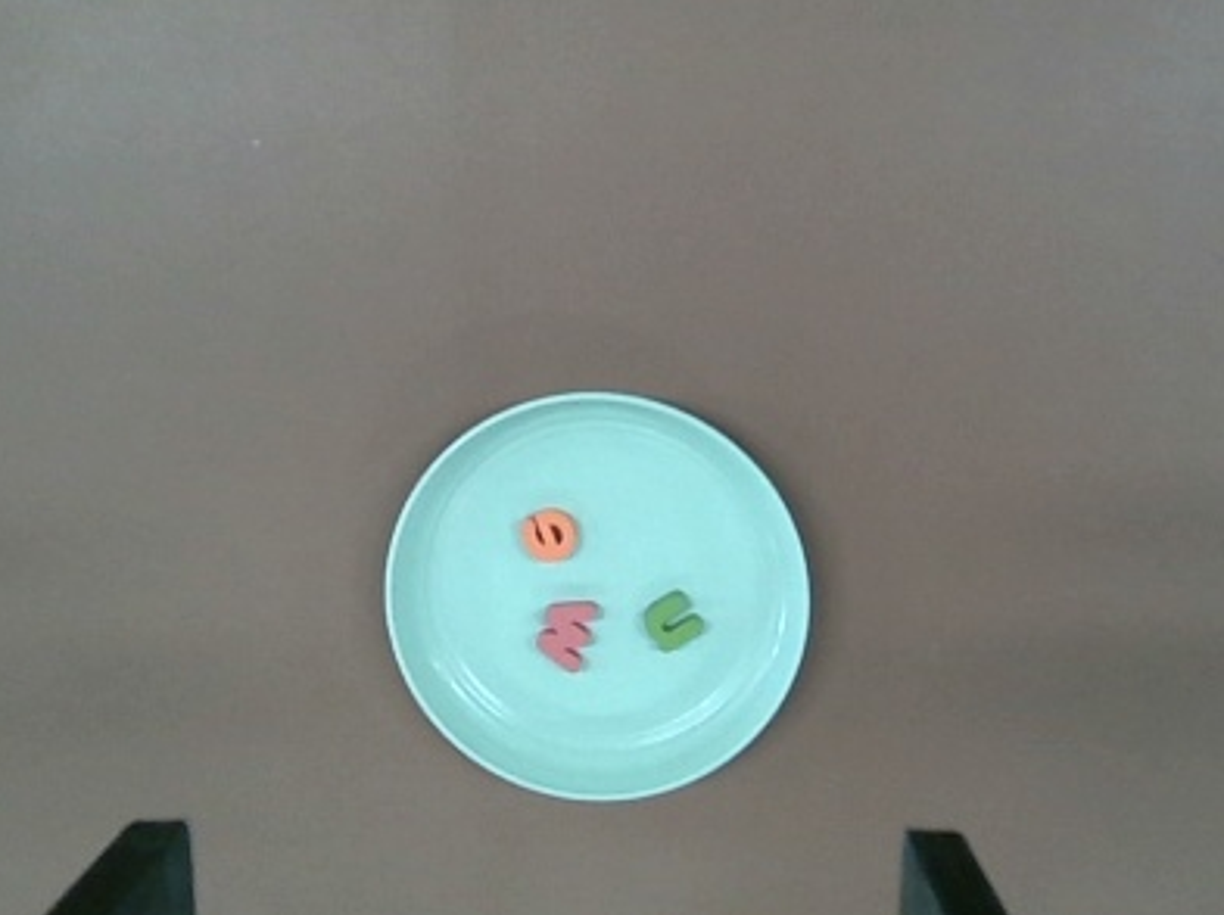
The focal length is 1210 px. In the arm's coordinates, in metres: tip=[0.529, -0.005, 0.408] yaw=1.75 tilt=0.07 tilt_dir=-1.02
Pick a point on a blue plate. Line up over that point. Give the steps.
Blue plate: at (646, 701)
Going straight down, the gripper lands at: (663, 427)
Gap right in the picture ~ -0.010 m
Gap up in the picture ~ -0.138 m
Picture right, in the arm's axes = (cos(yaw), sin(yaw)) = (cos(1.75), sin(1.75)) = (-0.178, 0.984)
Picture up, in the arm's axes = (-sin(yaw), cos(yaw)) = (-0.984, -0.178)
Move = gap right * picture right + gap up * picture up = -0.010 * (-0.178, 0.984) + (-0.138) * (-0.984, -0.178) = (0.138, 0.015) m
Goal = tip + move = (0.529, -0.005) + (0.138, 0.015) = (0.667, 0.010) m
Length of the move = sqrt(0.138**2 + 0.015**2) = 0.139 m
Lined up before the move (within 0.02 m)? 0.139 >= 0.02, so no
